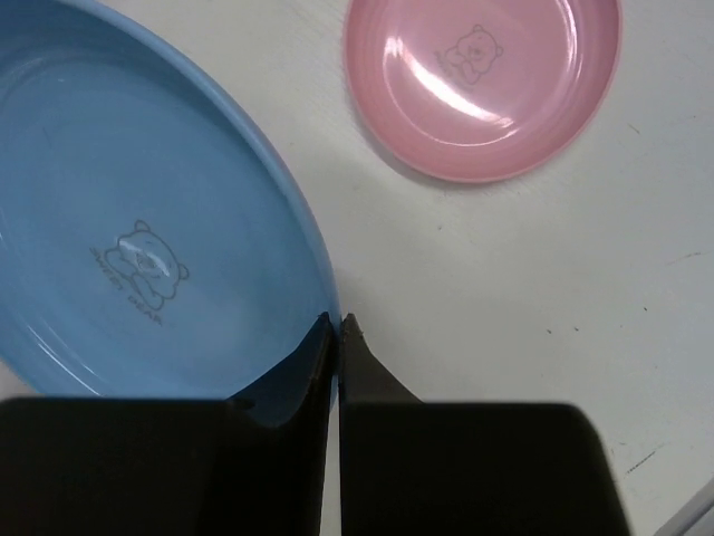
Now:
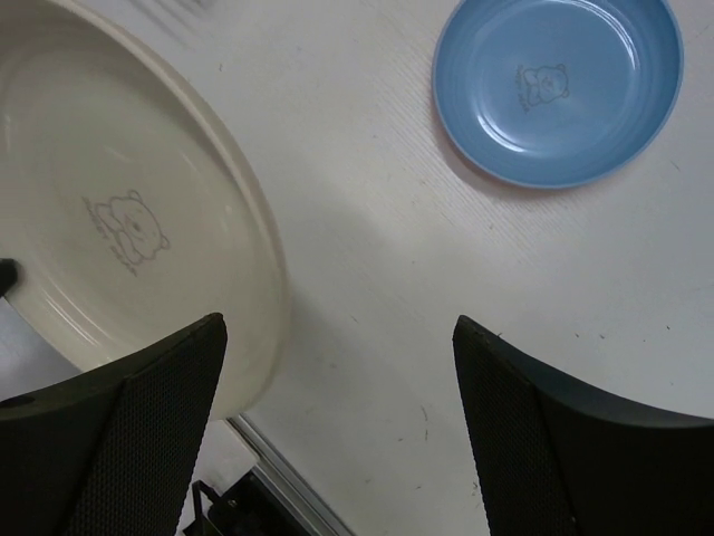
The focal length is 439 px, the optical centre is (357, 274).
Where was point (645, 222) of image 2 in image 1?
[606, 196]
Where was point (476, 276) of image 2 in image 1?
[431, 282]
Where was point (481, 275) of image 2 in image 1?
[436, 280]
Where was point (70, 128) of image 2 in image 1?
out of view
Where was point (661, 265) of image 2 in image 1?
[628, 240]
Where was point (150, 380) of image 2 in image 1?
on the gripper
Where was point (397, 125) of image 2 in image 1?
[316, 126]
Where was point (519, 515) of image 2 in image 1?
on the gripper
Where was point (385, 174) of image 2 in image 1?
[312, 185]
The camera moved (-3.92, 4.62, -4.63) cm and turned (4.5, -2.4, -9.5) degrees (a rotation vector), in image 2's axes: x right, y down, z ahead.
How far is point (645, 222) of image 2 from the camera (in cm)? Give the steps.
In image 1: (606, 196)
Lens distortion: small
With the camera's turn undone = (606, 196) rotated by (-4.5, 2.4, 9.5) degrees = (636, 274)
Parallax in y = 274 − 222 = 52 px
Pixels from centre = 274 − 274 = 0 px
Depth = (focal length × move down − pixels from centre × move ahead) ÷ parallax = (439 × 4.62 − 0 × (-4.63)) ÷ 52 = (2028.18 − 0) ÷ 52 = 2028.18 ÷ 52 = 39.0 cm
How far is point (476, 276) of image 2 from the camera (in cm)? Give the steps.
In image 1: (431, 282)
Lens distortion: small
With the camera's turn undone = (431, 282) rotated by (-4.5, 2.4, 9.5) degrees = (445, 330)
Parallax in y = 330 − 276 = 54 px
Pixels from centre = 330 − 274 = 56 px
Depth = (focal length × move down − pixels from centre × move ahead) ÷ parallax = (439 × 4.62 − 56 × (-4.63)) ÷ 54 = (2028.18 − (-259.28)) ÷ 54 = 2287.46 ÷ 54 = 42.4 cm
